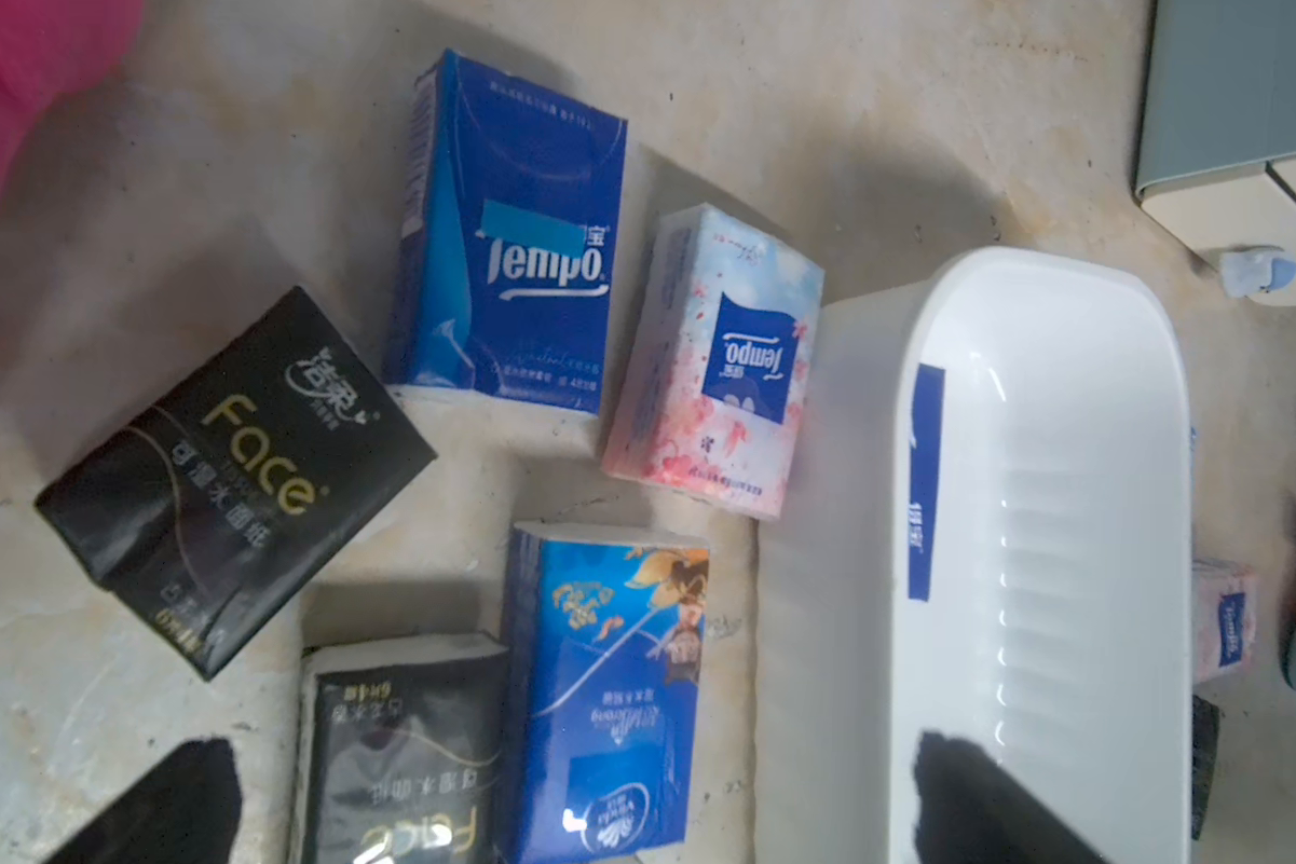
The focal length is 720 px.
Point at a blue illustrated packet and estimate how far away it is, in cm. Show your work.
Position in the image: (603, 589)
Edges: (507, 694), (695, 709)
Size in pixels = sqrt((695 - 507)^2 + (709 - 694)^2) = 189 px
Physical size ≈ 5.1 cm
Depth = focal length * physical size / size in pixels = 720 * 5.1 / 189 = 19.4 cm
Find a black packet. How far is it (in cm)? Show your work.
Position in the image: (250, 472)
Edges: (166, 395), (312, 574)
Size in pixels = sqrt((312 - 166)^2 + (574 - 395)^2) = 231 px
Physical size ≈ 4.4 cm
Depth = focal length * physical size / size in pixels = 720 * 4.4 / 231 = 13.7 cm
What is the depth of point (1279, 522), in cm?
47.0
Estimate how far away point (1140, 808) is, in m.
0.261
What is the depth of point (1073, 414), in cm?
28.0
